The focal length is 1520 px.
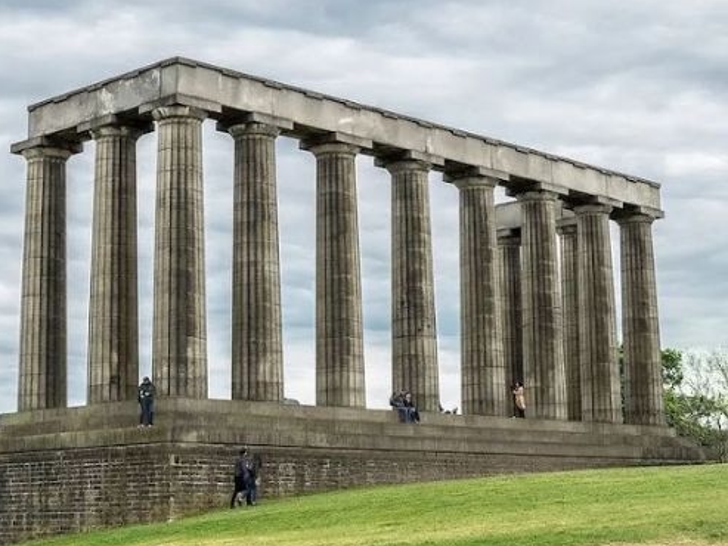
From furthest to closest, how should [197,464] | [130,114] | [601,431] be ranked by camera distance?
[601,431]
[130,114]
[197,464]

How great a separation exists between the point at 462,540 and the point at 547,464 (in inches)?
1259

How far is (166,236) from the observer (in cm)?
5547

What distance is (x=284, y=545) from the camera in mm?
35737

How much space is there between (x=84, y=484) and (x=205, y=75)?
16516 millimetres

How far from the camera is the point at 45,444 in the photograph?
5239 cm

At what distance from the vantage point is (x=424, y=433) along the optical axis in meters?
58.1

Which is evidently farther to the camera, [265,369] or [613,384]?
[613,384]

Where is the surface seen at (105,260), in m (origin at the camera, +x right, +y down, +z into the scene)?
(-10.02, -0.49, 58.52)

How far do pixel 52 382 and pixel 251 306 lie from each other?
10.2 meters

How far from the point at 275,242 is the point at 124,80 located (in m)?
8.66

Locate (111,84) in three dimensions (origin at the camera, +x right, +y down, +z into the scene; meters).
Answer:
(-9.95, -7.42, 59.57)

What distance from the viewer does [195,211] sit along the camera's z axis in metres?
55.9

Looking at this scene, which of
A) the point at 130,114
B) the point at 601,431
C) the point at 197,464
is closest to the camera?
the point at 197,464

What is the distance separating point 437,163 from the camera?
6713 cm

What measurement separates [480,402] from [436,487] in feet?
77.2

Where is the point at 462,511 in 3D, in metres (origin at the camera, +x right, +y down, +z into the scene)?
(2.49, 6.00, 38.16)

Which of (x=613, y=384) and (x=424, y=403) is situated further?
(x=613, y=384)

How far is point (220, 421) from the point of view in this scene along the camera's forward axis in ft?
170

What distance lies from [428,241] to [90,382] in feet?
54.1

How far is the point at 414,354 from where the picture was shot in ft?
211

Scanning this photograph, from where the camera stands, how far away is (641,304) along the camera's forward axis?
262 feet

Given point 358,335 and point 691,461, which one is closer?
point 358,335
